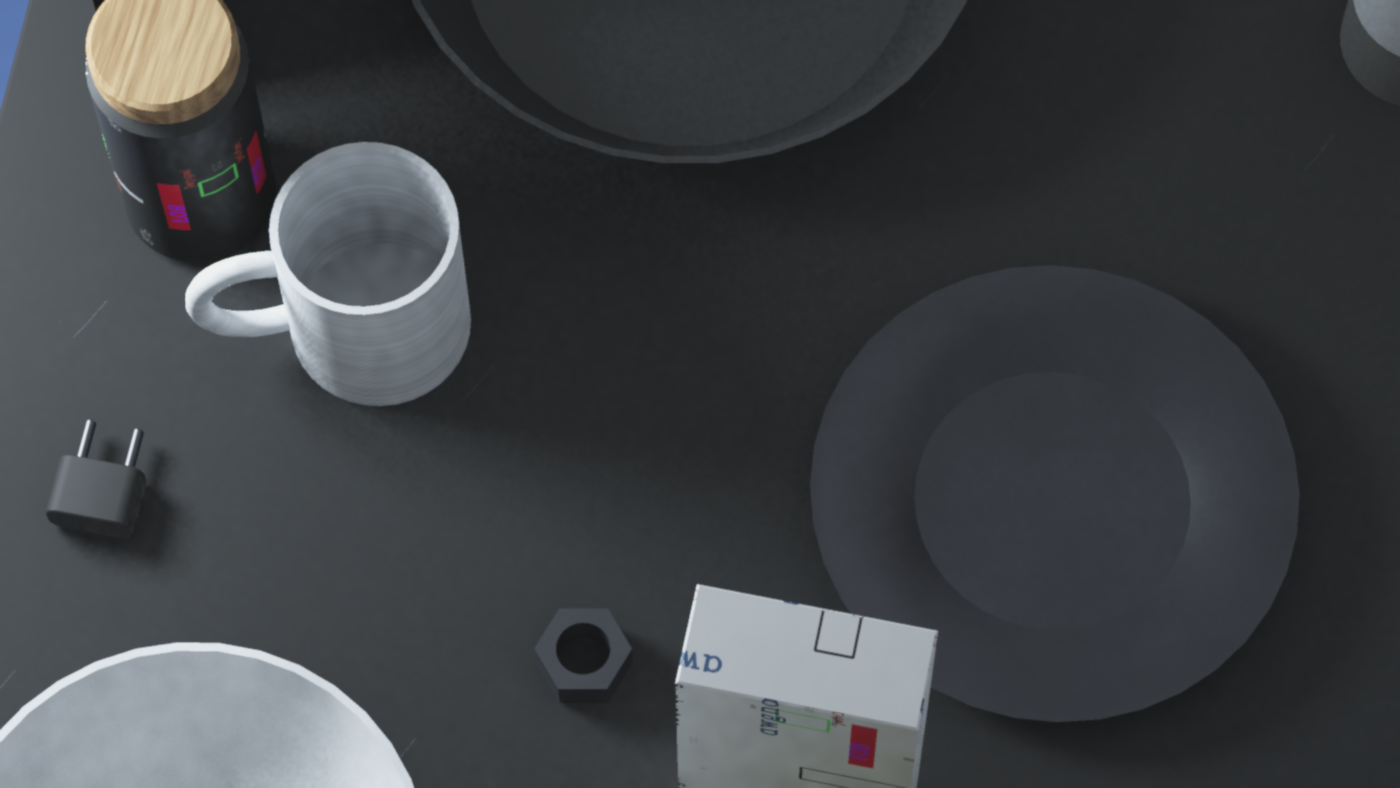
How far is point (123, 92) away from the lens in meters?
1.652

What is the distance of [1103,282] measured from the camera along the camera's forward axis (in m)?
1.758

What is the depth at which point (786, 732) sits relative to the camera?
1.550m

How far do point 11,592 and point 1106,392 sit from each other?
431 millimetres

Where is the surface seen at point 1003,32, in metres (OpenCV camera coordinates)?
(0.123, -0.146, 1.816)

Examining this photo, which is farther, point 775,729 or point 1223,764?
point 1223,764

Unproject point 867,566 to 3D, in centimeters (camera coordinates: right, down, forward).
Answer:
(6.4, 6.6, 171.6)

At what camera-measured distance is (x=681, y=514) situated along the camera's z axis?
1738mm

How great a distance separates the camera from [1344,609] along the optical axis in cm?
172.2

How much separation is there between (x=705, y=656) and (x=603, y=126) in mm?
335

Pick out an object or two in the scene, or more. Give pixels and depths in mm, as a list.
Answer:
- jar [181,125]: 1666 mm
- box [799,696]: 1523 mm

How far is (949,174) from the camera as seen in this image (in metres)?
1.792

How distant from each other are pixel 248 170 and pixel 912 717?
37.5 cm

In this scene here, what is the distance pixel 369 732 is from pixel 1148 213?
0.382 m

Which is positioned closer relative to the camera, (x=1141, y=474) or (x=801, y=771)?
(x=801, y=771)

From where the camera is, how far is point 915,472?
1.739 meters

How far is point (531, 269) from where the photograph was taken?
177.7 cm
